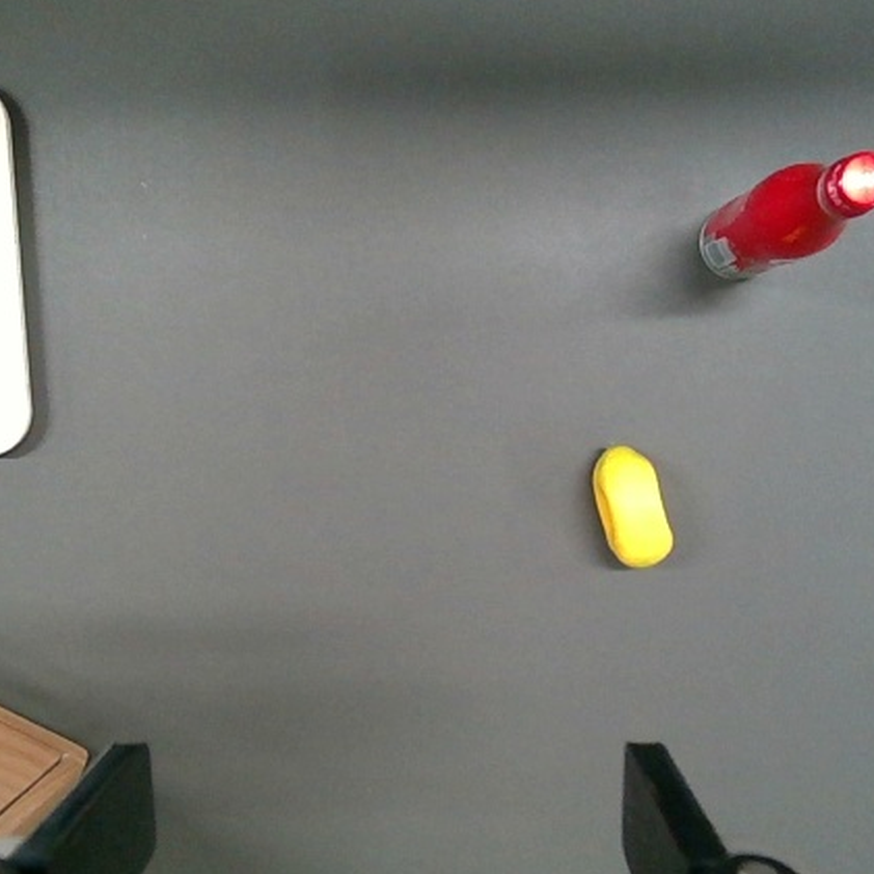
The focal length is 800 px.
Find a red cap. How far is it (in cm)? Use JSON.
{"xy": [860, 181], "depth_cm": 37.4}
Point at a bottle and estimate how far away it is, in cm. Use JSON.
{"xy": [796, 212], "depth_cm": 41.7}
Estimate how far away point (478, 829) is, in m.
0.615
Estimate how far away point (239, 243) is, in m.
0.561
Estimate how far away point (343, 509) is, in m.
0.584
